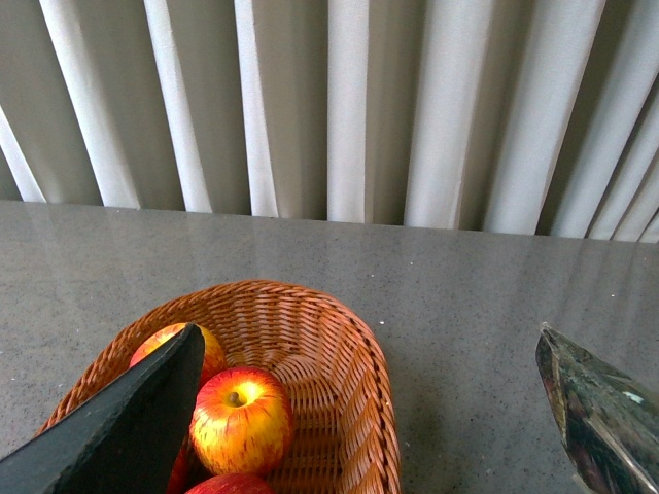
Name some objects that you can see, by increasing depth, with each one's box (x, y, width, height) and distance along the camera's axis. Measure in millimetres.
1. red yellow apple: [189, 367, 104, 108]; 261 mm
2. brown wicker basket: [39, 280, 361, 214]; 375 mm
3. white curtain: [0, 0, 659, 243]; 578 mm

